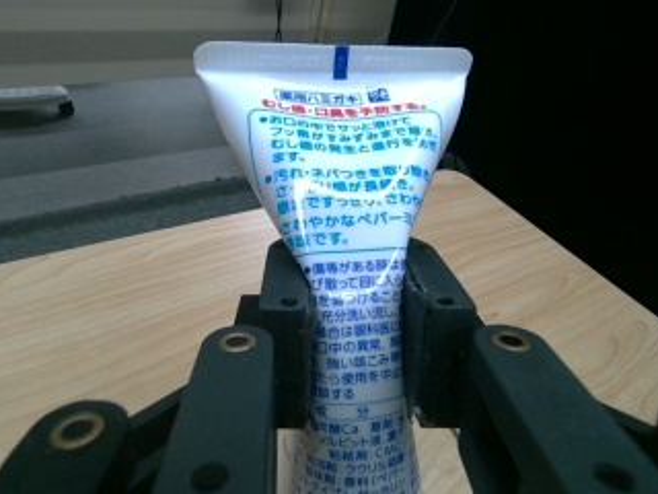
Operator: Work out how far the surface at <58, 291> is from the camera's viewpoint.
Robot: Approx. 0.290 metres.
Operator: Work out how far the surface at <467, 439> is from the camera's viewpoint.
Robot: Approx. 0.078 metres.
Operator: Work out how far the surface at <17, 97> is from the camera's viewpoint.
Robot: Approx. 1.435 metres.
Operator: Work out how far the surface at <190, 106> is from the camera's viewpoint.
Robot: Approx. 1.837 metres.
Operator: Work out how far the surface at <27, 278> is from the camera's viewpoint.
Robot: Approx. 0.292 metres.
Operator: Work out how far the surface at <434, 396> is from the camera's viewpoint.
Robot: Approx. 0.083 metres.
